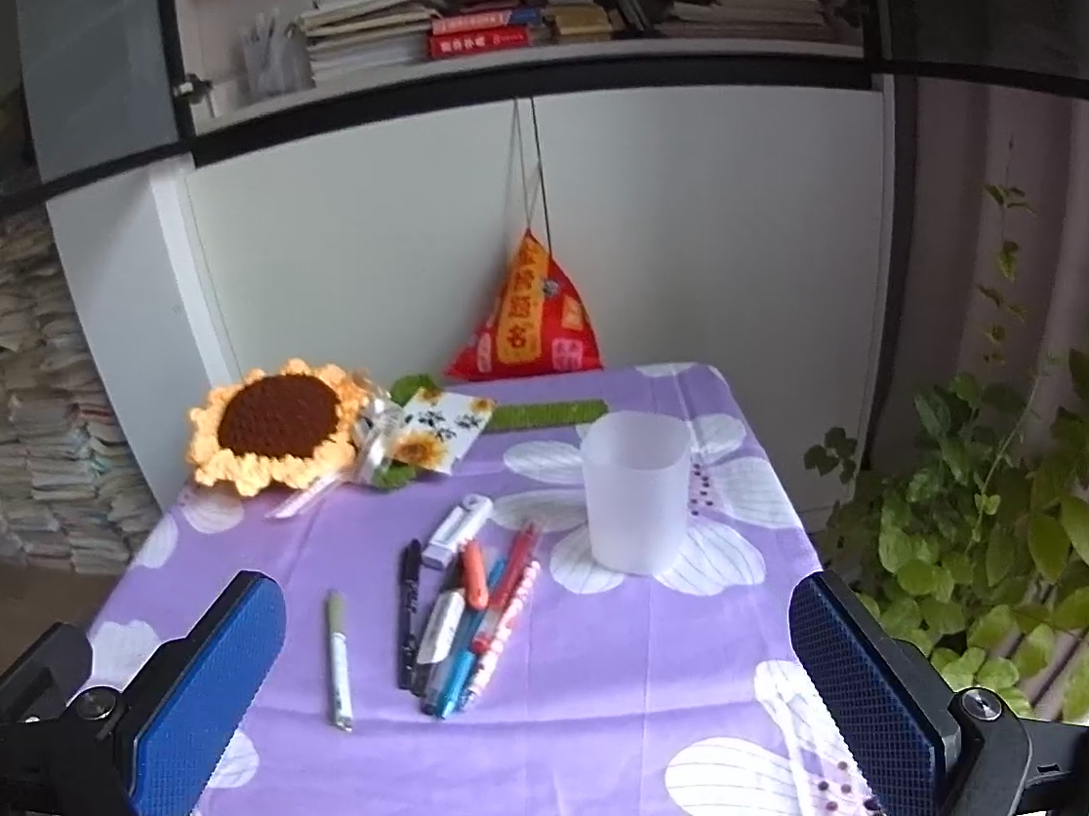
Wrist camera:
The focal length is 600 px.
Which direction, left or right as seen by the camera, moves the small card located at [443, 422] horizontally farther from the leafy plant? -> left
After rotating the frame by 180°, which direction from the small card located at [443, 422], right or left, would you look to find the crocheted sunflower? -> right
Would the crocheted sunflower mostly fit inside a crop of the image's left half? -> yes
Which would be the incorrect pick if the instruction was 'take the one on the left in this view', the leafy plant or the frosted translucent plastic cup? -> the leafy plant
